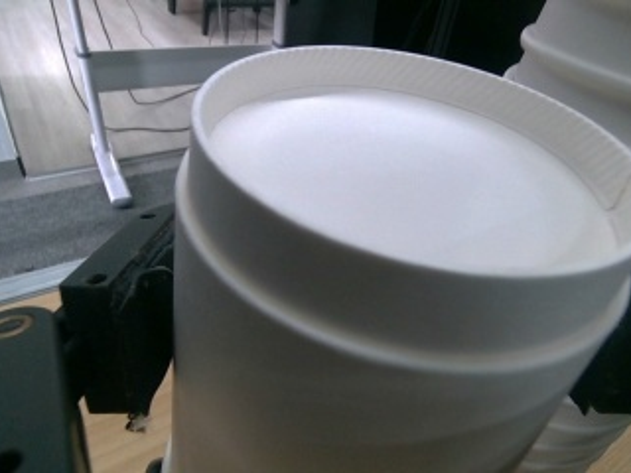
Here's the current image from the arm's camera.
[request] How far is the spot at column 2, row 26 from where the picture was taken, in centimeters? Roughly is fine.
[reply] About 265 cm
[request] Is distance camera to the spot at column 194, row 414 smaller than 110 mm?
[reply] Yep
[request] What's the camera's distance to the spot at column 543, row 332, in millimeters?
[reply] About 55 mm
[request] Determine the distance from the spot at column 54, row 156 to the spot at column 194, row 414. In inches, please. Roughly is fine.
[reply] About 73 in
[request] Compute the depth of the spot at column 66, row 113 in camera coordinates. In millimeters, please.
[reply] About 1902 mm
